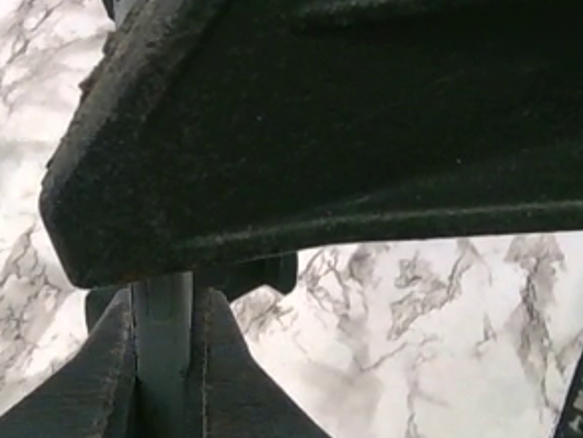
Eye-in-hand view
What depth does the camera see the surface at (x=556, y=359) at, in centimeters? Approx. 53.8 centimeters
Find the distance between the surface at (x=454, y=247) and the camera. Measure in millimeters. Approx. 576 millimeters
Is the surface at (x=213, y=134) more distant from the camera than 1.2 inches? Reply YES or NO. YES
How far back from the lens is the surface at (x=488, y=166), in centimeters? Approx. 7.6 centimeters
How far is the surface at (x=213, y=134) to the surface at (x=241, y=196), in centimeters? Approx. 0.7 centimeters
